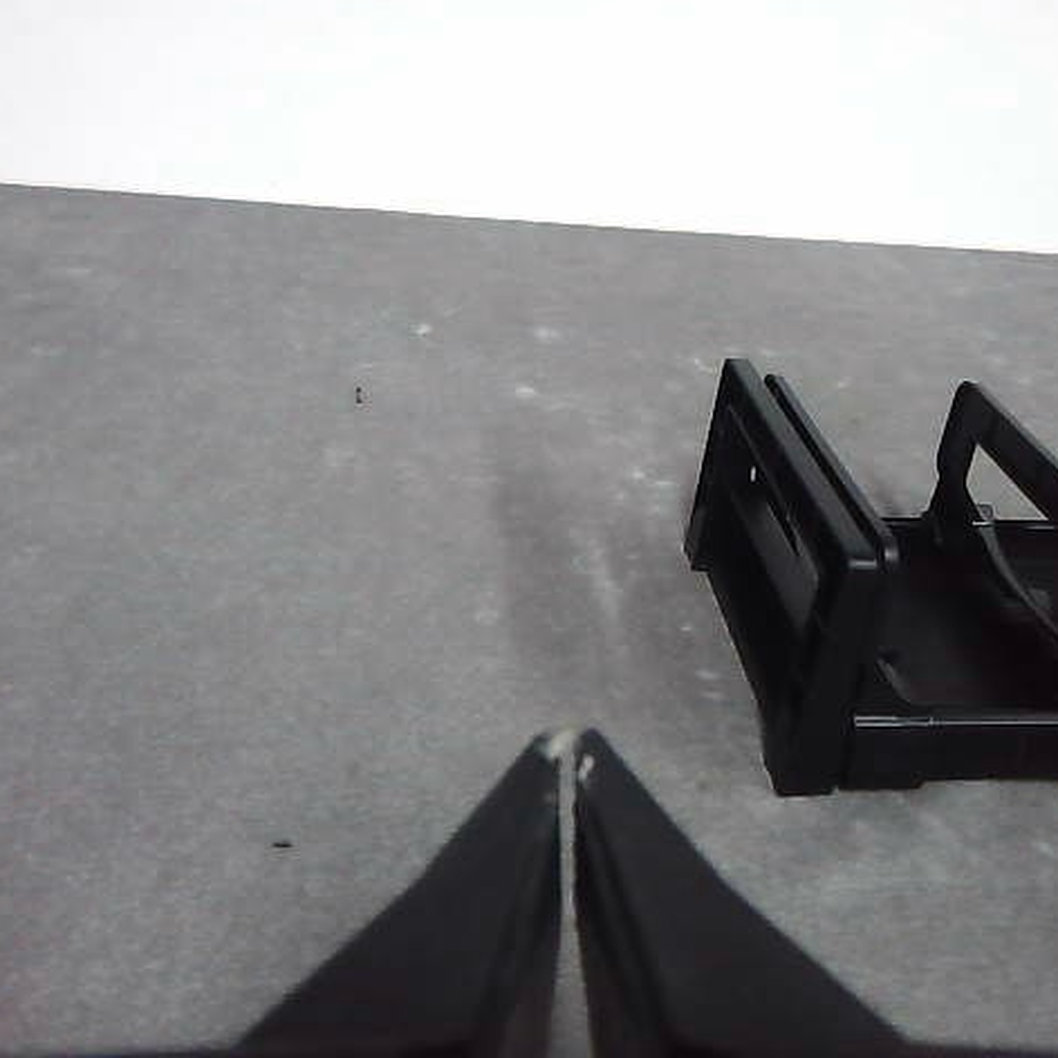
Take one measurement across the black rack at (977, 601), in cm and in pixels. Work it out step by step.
True size ≈ 12.8 cm
Edge pixels: (977, 386), (977, 776)
Apparent size = 776 - 386 = 390 px
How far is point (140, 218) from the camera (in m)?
0.63
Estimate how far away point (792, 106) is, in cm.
68.0
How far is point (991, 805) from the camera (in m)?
0.29
